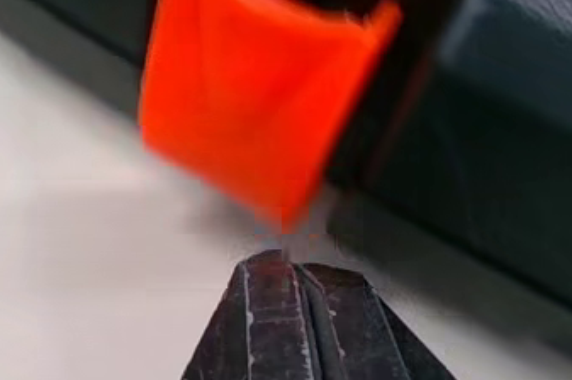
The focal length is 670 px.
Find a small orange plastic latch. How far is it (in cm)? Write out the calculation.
Pixel: (257, 75)
Opposite edges: (154, 18), (347, 119)
Size in pixels = sqrt((347 - 154)**2 + (119 - 18)**2) = 218 px
Physical size ~ 2.8 cm
Depth = focal length * physical size / size in pixels = 670 * 2.8 / 218 = 8.6 cm
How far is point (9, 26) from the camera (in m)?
0.125
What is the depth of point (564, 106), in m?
0.072
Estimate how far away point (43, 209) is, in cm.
12.2
